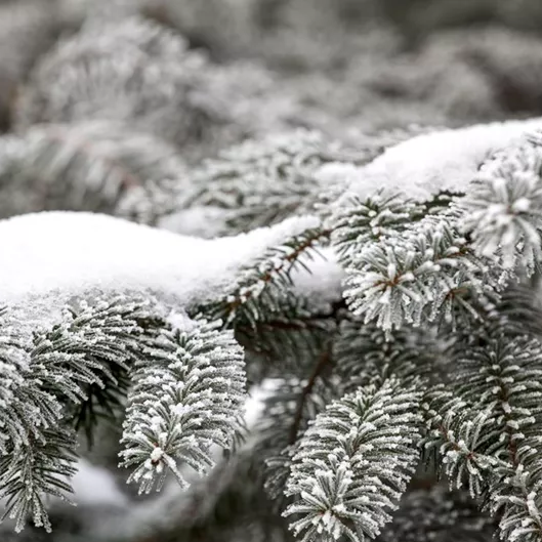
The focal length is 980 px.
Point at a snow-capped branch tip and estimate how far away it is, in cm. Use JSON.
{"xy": [183, 401], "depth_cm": 46.7}
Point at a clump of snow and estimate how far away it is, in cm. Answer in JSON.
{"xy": [54, 264], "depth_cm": 53.8}
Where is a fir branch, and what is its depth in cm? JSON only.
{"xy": [520, 449], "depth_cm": 47.4}
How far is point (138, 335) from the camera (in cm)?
51.5
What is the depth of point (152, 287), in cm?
54.3
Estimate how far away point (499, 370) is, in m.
0.517
